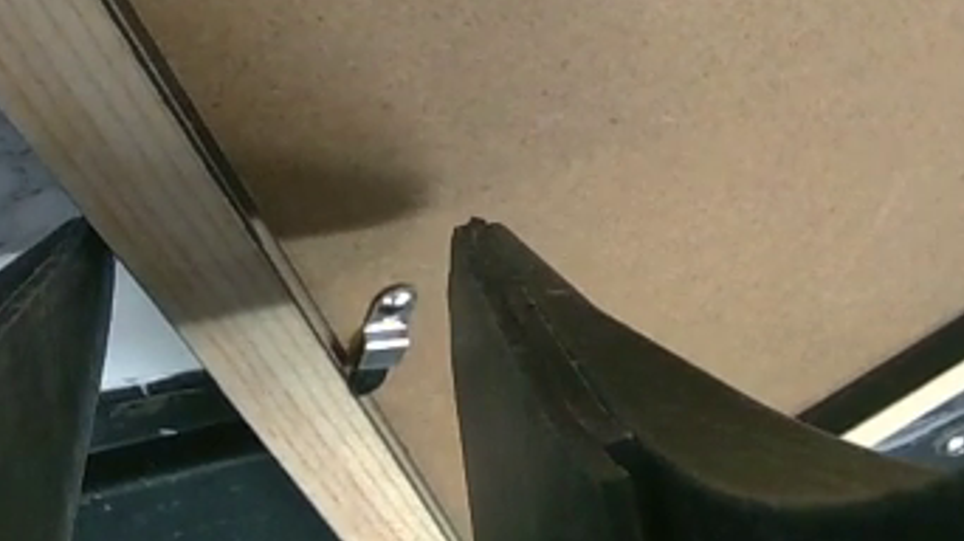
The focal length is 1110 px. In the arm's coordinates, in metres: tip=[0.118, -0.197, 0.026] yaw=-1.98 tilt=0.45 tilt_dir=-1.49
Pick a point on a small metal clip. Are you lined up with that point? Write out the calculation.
Small metal clip: pixel (379, 342)
Where the gripper would land: (285, 244)
Gap right in the picture ≈ 0.015 m
Gap up in the picture ≈ -0.029 m
Picture right, in the arm's axes = (cos(yaw), sin(yaw)) = (cos(-1.98), sin(-1.98)) = (-0.398, -0.917)
Picture up, in the arm's axes = (-sin(yaw), cos(yaw)) = (0.917, -0.398)
Move = gap right × picture right + gap up × picture up = 0.015 × (-0.398, -0.917) + (-0.029) × (0.917, -0.398) = (-0.033, -0.002) m
Target = tip + move = (0.118, -0.197) + (-0.033, -0.002) = (0.085, -0.199) m
Length of the move = √((-0.033)² + (-0.002)²) = 0.033 m
Lined up (within 0.02 m)? 0.033 ≥ 0.02, so no
